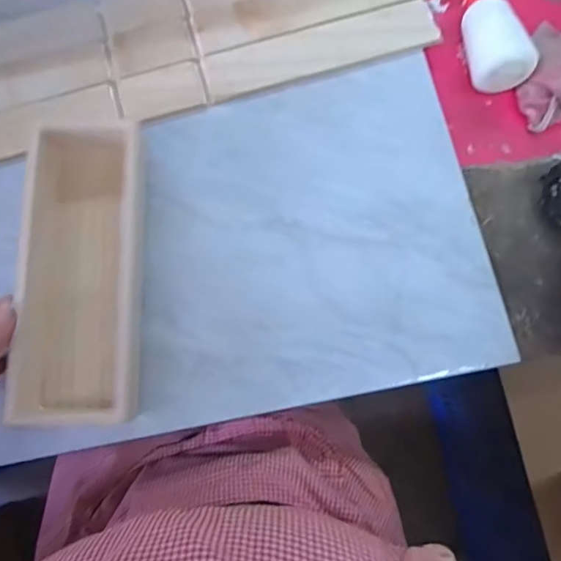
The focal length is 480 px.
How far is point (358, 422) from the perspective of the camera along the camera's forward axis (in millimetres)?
1095

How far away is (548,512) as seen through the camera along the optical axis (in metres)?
0.717

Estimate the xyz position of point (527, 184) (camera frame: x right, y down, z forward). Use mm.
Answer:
(272, -106, 541)

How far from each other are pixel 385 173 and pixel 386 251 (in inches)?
3.49

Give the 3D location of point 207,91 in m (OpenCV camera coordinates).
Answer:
(-0.083, -0.215, 0.538)

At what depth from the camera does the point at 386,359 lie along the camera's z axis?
1.598 ft

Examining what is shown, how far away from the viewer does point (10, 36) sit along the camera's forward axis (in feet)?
1.800

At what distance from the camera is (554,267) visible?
1.695 ft

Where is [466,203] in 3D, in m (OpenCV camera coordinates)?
(0.197, -0.082, 0.518)

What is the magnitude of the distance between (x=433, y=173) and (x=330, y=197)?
11.2cm

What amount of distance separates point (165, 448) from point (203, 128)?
366mm

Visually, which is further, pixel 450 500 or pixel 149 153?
pixel 450 500

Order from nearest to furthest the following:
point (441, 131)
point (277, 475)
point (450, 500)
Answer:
point (277, 475) < point (441, 131) < point (450, 500)

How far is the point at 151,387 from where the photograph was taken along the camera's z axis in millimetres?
472

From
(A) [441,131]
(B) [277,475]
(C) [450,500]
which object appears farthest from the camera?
(C) [450,500]

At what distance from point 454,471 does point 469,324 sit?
70.6cm

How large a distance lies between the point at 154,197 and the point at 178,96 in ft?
0.407

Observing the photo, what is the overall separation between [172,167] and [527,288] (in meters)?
0.396

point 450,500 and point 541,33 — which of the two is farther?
point 450,500

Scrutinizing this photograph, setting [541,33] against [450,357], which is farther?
[541,33]

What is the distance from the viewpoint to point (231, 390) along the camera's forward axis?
0.483 meters

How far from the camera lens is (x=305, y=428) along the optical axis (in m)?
0.550

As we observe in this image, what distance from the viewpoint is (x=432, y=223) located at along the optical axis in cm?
51.1
